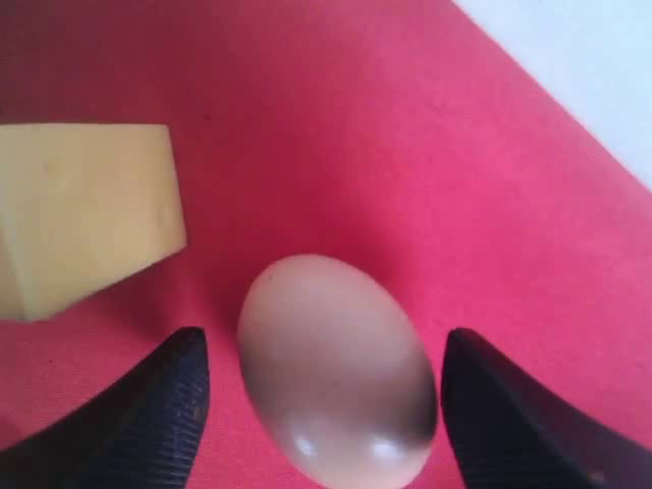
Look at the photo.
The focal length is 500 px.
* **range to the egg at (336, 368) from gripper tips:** 21mm
